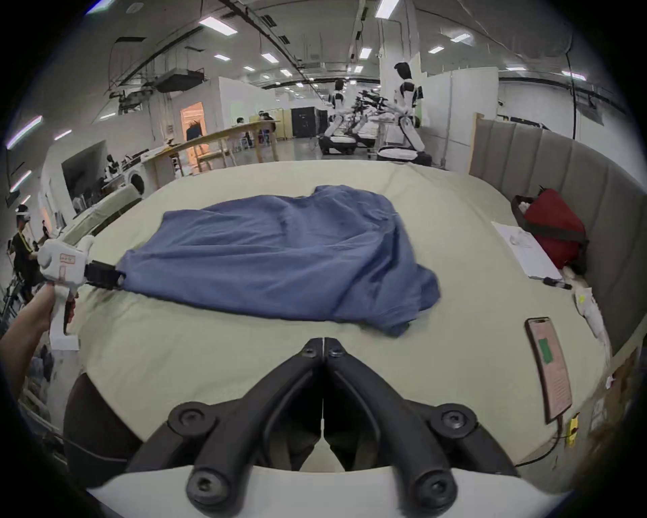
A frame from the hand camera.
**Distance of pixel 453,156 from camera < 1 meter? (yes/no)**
No.

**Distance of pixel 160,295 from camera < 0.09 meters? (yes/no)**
No.

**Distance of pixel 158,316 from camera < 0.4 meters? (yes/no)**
Yes.

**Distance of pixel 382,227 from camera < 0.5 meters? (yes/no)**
Yes.

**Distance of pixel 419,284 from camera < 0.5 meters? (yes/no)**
Yes.

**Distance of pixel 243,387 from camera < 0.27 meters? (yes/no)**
Yes.

